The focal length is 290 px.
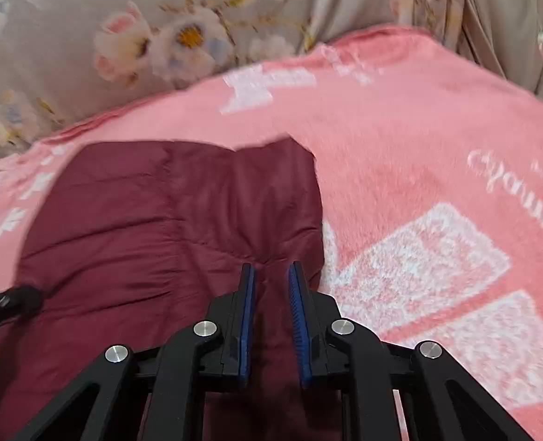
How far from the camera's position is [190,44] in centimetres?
61.9

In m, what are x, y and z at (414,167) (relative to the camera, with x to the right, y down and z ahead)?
(0.148, -0.053, 0.267)

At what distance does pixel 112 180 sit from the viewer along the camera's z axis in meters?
0.202

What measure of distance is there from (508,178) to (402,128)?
0.158 metres

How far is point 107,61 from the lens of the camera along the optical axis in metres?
0.564

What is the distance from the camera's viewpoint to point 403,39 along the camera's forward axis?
0.594m

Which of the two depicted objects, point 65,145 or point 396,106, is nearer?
point 396,106

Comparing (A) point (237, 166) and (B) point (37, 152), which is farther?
(B) point (37, 152)

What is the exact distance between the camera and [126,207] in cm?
18.4

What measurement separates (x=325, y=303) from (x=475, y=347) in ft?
0.403

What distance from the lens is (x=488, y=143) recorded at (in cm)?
26.8

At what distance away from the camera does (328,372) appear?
0.065 metres

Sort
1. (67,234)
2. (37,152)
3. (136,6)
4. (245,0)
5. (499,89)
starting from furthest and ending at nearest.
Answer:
1. (37,152)
2. (245,0)
3. (136,6)
4. (499,89)
5. (67,234)

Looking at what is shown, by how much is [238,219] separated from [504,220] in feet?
0.723

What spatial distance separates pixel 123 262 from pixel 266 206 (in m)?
0.095

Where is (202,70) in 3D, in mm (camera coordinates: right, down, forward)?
(-188, -405, 692)

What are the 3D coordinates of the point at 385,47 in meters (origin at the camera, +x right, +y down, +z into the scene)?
(0.301, -0.445, 0.608)

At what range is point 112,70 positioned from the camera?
590 millimetres

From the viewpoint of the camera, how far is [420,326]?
0.154 meters

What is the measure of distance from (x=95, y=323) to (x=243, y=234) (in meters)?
0.105

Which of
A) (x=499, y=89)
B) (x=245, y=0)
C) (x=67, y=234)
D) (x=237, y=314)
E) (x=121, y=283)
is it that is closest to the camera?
(x=237, y=314)

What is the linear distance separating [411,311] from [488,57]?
86.3 cm

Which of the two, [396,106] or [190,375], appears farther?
[396,106]
